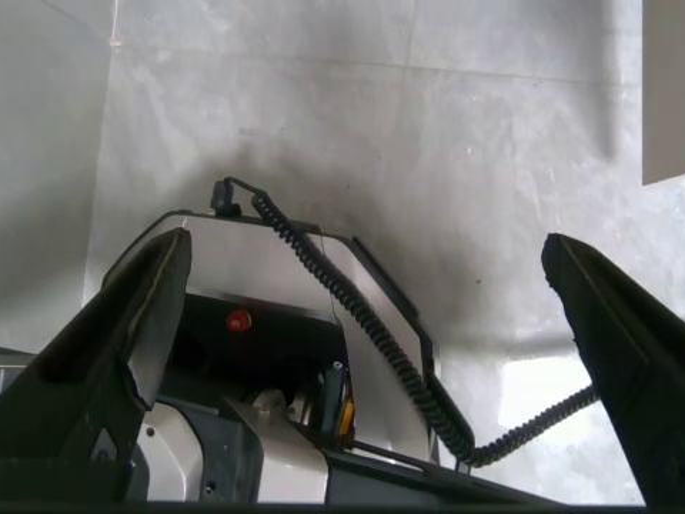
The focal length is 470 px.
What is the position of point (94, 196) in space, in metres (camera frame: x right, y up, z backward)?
(-0.476, 0.117, -0.886)

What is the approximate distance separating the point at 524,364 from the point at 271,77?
0.626 m

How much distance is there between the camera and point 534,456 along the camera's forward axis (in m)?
0.724

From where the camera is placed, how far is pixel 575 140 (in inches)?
27.19

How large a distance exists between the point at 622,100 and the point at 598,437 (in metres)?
0.497

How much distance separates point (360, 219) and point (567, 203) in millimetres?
316

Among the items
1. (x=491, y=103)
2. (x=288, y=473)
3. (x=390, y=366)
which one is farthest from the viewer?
(x=491, y=103)

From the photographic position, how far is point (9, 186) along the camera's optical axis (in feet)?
2.375

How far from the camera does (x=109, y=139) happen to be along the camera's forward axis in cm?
86.9

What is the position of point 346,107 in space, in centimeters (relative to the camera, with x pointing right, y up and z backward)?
(0.6, 24.6, -76.7)

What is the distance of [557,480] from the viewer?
72.0 centimetres

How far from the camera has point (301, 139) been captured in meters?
0.786

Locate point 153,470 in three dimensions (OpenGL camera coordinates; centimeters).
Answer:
(-15.0, -16.9, -36.7)

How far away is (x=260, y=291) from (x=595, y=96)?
1.831 ft

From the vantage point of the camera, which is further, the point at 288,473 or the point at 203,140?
the point at 203,140

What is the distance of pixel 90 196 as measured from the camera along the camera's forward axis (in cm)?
88.1

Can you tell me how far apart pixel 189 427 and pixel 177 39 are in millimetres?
714

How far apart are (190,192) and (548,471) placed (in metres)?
0.753

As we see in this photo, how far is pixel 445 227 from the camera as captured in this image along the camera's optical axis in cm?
74.0

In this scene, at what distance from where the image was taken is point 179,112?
0.834 m

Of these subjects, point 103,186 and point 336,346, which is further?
point 103,186

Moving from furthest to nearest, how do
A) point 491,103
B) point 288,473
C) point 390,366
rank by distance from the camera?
point 491,103 > point 390,366 > point 288,473

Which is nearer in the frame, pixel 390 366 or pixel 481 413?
pixel 390 366
